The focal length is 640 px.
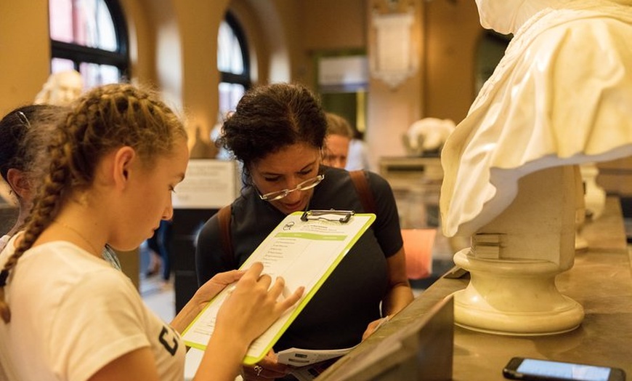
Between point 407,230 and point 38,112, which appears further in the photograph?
point 407,230

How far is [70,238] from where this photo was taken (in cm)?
106

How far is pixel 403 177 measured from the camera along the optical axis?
8047 millimetres

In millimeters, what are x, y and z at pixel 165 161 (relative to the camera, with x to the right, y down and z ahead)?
(-265, -51, 1140)

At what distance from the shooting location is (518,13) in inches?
61.2

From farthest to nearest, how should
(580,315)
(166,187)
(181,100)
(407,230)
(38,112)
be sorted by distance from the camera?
(181,100)
(407,230)
(38,112)
(580,315)
(166,187)

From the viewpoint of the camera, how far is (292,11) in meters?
13.1

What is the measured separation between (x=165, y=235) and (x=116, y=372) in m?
7.52

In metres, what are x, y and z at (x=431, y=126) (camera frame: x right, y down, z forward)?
(1.59, -0.88, 8.84)

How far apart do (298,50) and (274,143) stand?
12011mm

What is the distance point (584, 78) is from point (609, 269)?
117 cm

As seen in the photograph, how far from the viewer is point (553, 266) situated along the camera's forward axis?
142 cm

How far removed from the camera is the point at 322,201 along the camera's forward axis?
6.22 ft

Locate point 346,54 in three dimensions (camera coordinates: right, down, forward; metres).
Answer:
(0.64, -2.89, 13.73)

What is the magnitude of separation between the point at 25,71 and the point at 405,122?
7.27 m

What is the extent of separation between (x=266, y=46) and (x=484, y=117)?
12.1 metres

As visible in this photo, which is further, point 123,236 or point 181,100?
point 181,100

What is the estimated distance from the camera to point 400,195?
668cm

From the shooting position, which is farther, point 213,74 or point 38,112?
point 213,74

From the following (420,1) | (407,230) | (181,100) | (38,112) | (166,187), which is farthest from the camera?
(420,1)

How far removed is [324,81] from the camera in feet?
45.1

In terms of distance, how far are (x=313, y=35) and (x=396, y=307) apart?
12.3m

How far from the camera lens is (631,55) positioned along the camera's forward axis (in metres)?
1.21
